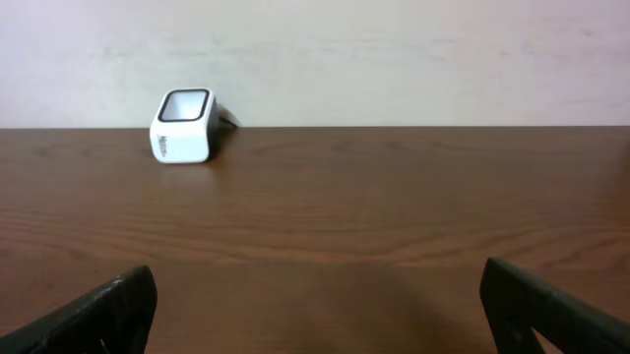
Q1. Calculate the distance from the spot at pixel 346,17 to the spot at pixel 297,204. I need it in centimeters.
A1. around 32.9 cm

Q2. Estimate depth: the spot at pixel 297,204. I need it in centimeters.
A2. around 41.1 cm

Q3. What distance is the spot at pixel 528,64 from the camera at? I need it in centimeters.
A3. around 55.4 cm

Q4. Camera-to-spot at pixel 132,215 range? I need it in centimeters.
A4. around 40.0 cm

